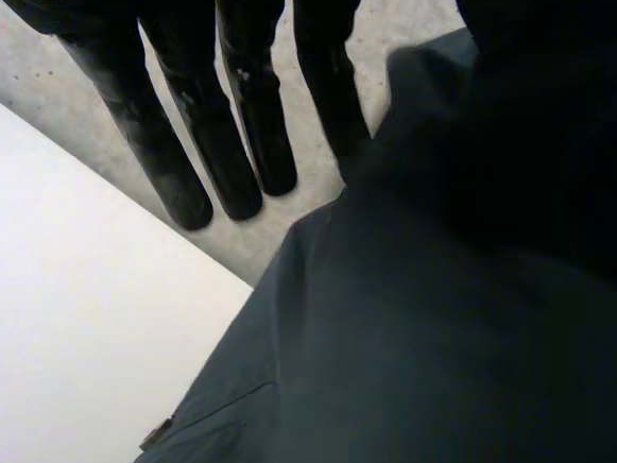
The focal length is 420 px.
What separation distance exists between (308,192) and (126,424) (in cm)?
33.6

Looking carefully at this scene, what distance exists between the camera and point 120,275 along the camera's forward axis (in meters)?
0.49

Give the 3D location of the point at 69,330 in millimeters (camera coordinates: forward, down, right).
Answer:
(462, 111, -266)

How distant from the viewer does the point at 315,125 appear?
508 mm

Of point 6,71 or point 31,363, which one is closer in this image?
point 31,363

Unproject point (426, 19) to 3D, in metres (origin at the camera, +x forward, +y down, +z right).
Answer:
(0.476, -0.241, 0.134)

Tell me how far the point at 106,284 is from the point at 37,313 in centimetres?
7.6

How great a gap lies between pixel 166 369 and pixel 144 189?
0.23 m

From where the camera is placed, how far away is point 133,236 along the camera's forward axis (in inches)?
20.19

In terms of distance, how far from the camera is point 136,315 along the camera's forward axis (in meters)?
0.48

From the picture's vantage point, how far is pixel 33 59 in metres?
0.52

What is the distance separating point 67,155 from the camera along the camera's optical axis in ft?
1.74

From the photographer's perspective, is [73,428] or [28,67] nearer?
[73,428]

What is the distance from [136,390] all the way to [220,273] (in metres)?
0.16

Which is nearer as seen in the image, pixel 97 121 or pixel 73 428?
pixel 73 428

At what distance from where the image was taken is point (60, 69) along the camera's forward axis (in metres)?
0.52

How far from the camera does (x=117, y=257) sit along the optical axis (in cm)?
50.0
